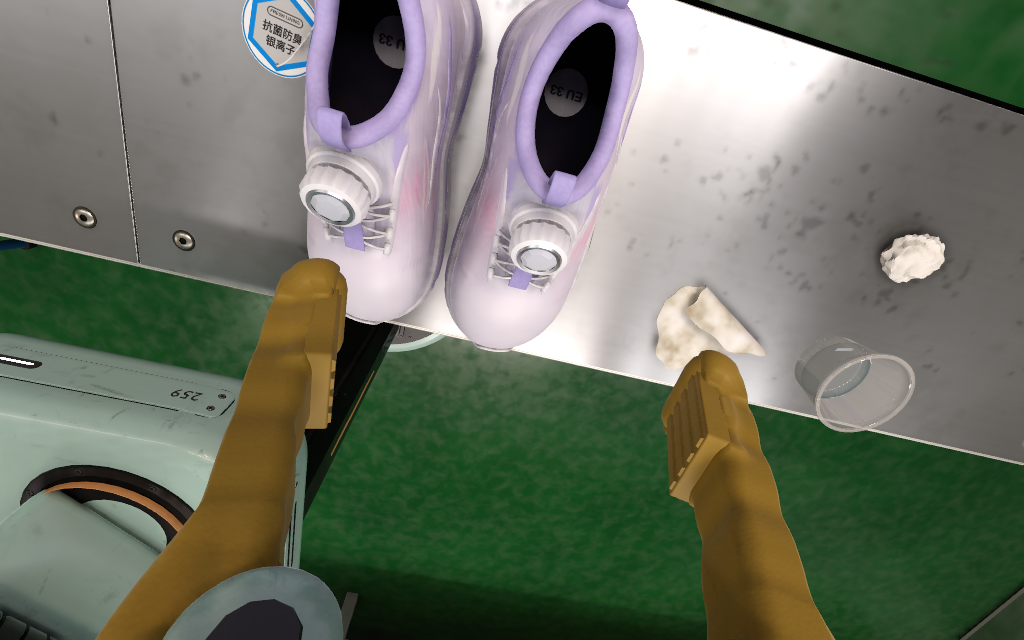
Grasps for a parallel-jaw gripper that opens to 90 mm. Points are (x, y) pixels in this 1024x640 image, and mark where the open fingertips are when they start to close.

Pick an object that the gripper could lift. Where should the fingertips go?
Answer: [[878, 290], [933, 217]]

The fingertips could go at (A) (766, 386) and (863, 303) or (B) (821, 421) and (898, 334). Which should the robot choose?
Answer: B

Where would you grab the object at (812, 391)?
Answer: [[790, 409], [887, 332]]

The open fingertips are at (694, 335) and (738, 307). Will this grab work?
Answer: Yes

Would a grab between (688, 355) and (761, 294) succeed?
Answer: Yes

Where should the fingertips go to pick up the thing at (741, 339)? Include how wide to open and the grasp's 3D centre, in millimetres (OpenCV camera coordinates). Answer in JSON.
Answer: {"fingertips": [[699, 343], [747, 308]], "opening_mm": 44, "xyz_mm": [165, 5, 344]}

